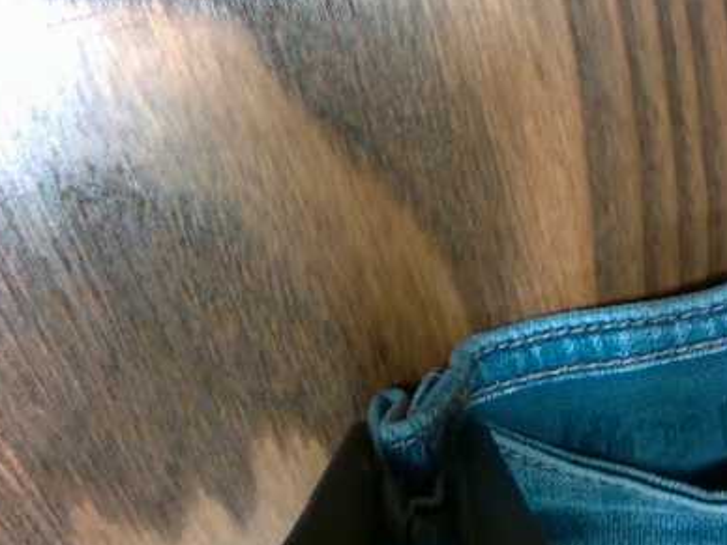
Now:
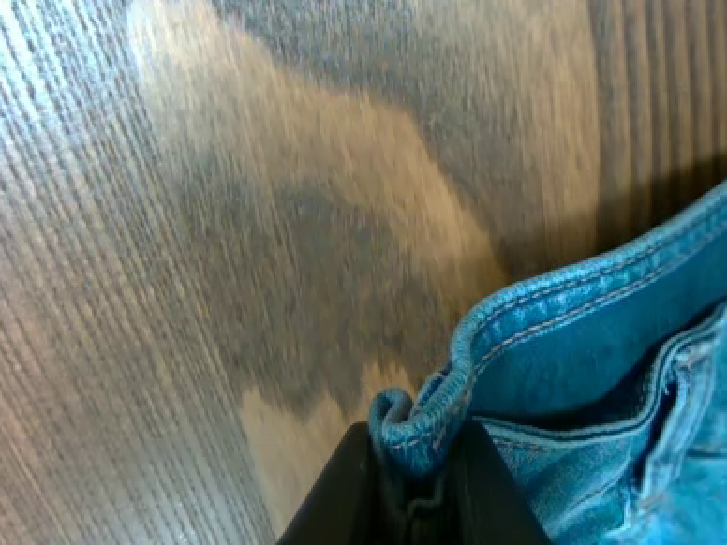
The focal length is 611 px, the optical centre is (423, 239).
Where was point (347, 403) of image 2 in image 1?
[238, 503]
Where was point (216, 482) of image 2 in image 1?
out of view
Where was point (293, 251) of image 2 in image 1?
[94, 280]
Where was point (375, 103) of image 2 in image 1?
[172, 13]
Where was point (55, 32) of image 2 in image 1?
out of view
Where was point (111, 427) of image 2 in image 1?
out of view
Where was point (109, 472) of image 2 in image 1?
out of view
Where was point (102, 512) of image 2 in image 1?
out of view
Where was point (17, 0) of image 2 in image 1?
out of view
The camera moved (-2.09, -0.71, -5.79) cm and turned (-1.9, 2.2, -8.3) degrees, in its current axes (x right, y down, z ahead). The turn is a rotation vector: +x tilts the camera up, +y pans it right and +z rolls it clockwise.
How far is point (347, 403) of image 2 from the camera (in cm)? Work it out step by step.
Same point in image 1: (238, 503)
Lens distortion: small
Corrected for the turn = (238, 503) rotated by (1.9, -2.2, 8.3) degrees = (180, 452)
Parallax in x = 180 - 347 = -167 px
Pixels from centre = 180 - 423 = -243 px
Depth = (focal length * move right - pixels from centre * move ahead) / parallax = (611 * (-2.09) - (-243) * (-5.79)) / (-167) = (-1276.99 - 1406.97) / (-167) = -2683.96 / (-167) = 16.1 cm
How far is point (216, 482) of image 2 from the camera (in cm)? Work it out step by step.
Same point in image 1: out of view, so can't triangulate
Estimated depth ≈ 16.2 cm
